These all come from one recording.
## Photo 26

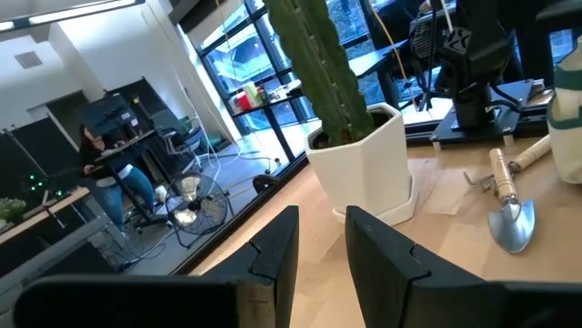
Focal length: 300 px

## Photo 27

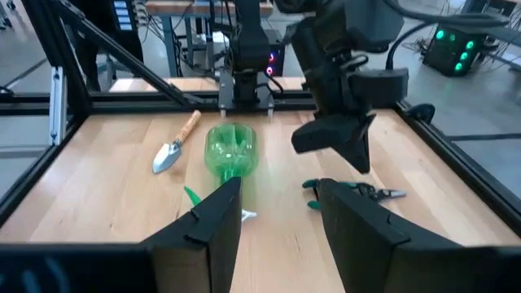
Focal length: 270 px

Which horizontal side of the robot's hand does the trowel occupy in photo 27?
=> Left.
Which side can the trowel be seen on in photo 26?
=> Right.
